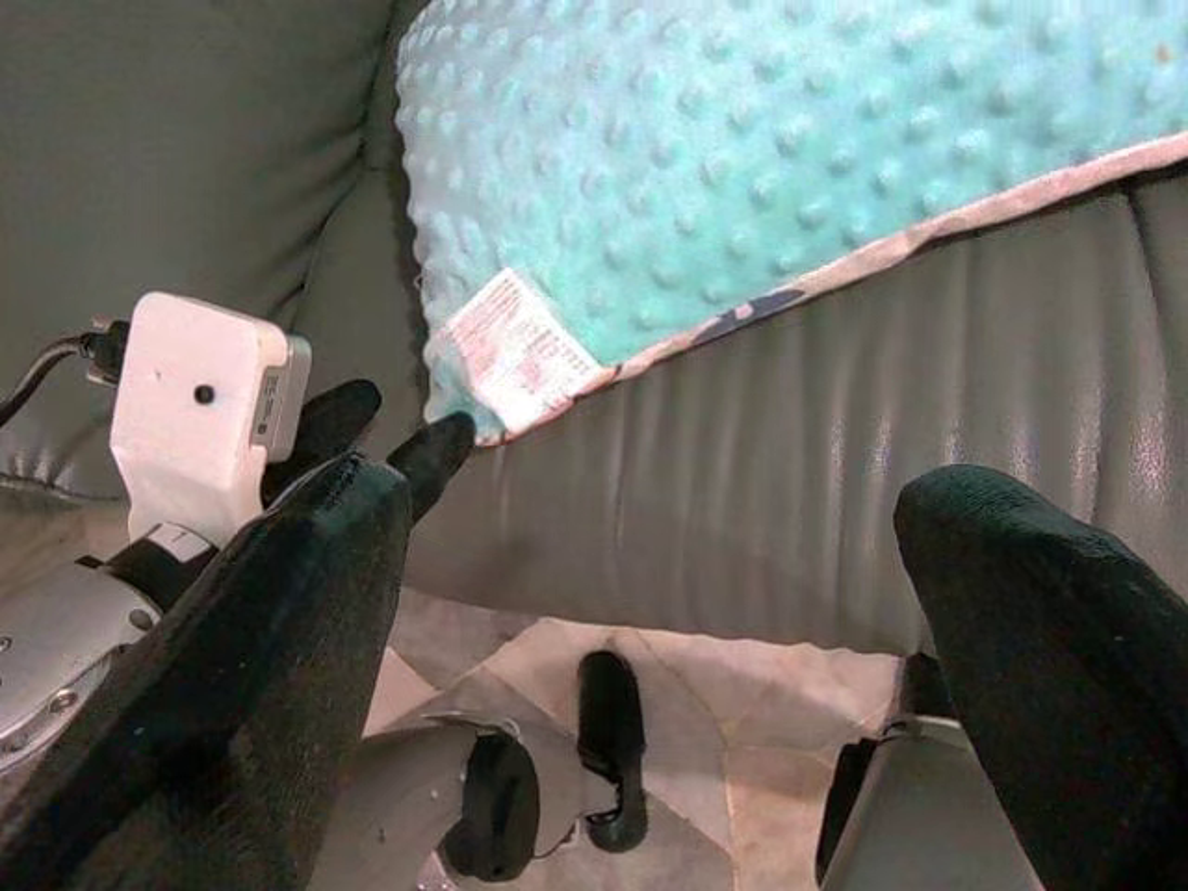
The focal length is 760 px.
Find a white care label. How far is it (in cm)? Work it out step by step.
Pixel: (526, 362)
Opposite edges: (465, 304), (563, 408)
Size in the image = sqrt((563 - 465)^2 + (408 - 304)^2) = 143 px
True size ≈ 5.7 cm
Depth = focal length * true size / size in the image = 760 * 5.7 / 143 = 30.3 cm
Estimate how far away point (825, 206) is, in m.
0.24
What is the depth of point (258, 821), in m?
0.06
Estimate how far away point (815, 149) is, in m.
0.24
